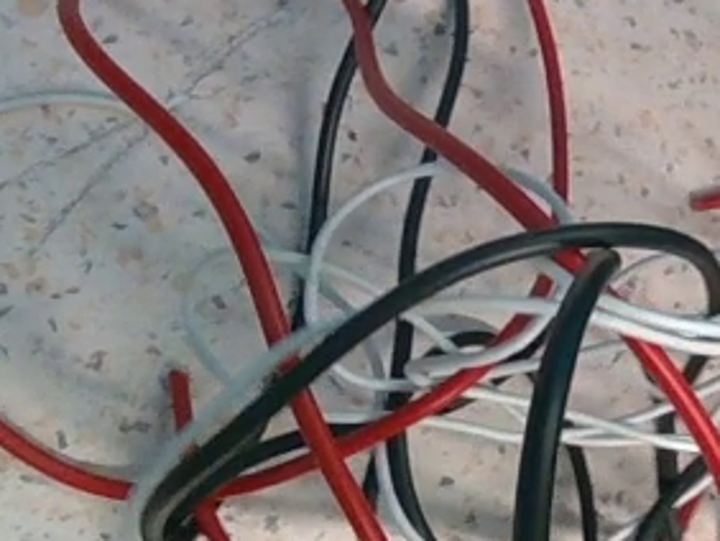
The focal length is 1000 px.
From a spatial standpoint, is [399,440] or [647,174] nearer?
[399,440]

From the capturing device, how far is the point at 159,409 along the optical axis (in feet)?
0.595

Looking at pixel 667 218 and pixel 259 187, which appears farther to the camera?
pixel 667 218

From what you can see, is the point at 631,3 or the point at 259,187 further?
the point at 631,3

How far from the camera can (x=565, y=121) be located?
208 millimetres

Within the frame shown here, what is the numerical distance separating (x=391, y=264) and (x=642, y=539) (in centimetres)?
7.9

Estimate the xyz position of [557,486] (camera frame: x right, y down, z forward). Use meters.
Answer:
(0.042, 0.046, 0.208)

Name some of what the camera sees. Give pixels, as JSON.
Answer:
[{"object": "thin black cable", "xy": [560, 391]}]

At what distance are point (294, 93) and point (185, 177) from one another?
2.7 cm

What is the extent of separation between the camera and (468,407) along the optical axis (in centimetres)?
20.0

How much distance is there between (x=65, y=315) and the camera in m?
0.178

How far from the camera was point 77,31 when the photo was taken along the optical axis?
0.584 ft

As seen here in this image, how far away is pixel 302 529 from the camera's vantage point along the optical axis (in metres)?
0.188

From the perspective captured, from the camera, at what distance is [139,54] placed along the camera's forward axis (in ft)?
0.607

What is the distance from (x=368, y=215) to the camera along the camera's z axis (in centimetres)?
19.7

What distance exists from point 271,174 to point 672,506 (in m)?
0.108

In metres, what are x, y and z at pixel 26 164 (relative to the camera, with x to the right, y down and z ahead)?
(-0.055, -0.018, 0.178)

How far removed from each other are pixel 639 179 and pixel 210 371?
10.4cm
